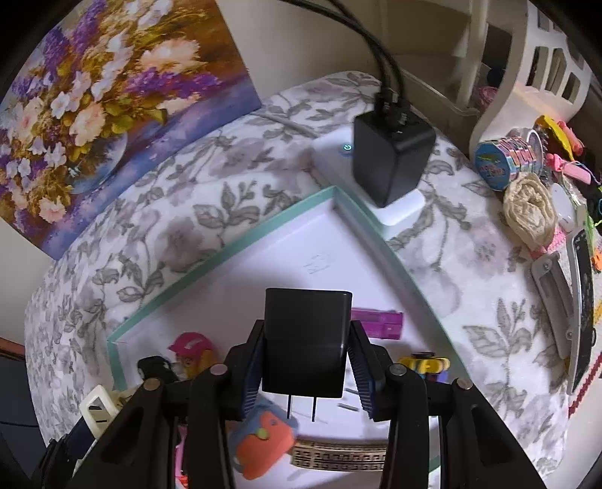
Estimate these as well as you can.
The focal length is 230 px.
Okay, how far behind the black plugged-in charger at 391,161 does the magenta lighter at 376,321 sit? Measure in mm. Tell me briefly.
The magenta lighter at 376,321 is farther by 40 mm.
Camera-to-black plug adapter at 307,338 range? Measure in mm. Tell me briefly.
I'd say 103 mm.
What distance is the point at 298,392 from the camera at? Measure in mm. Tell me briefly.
Looks like 99 mm.
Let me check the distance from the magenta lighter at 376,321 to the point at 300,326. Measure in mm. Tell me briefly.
Approximately 75 mm.
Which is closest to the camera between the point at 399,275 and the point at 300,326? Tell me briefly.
The point at 300,326 is closest.
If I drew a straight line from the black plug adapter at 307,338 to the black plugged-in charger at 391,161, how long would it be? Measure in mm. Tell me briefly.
I'd say 105 mm.
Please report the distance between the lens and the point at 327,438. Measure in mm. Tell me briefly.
I'd say 142 mm.
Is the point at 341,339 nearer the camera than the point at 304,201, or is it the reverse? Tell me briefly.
The point at 341,339 is nearer.
